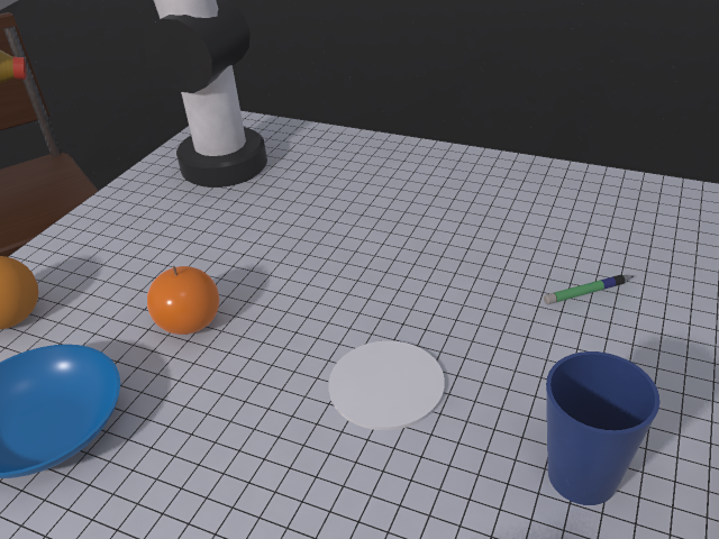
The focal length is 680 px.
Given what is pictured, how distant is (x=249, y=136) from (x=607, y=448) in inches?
25.51

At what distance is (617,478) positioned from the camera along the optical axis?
47.5 cm

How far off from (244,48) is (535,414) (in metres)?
0.569

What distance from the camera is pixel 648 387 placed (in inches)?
18.16

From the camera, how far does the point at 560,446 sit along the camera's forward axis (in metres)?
0.468

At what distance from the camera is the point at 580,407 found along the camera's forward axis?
0.511 metres

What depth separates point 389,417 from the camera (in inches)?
22.42

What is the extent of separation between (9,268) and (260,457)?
1.055ft

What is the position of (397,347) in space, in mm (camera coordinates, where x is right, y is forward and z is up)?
(35, 634, -73)

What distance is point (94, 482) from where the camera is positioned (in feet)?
1.783

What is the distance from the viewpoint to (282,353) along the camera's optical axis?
64.4 cm

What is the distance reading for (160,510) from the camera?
1.704ft

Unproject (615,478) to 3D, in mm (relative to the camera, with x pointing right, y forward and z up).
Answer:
(180, 473, -147)

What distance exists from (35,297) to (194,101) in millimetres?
304

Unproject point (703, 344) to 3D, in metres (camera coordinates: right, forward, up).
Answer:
(0.317, 0.617, -0.069)

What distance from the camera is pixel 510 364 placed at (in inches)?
24.13
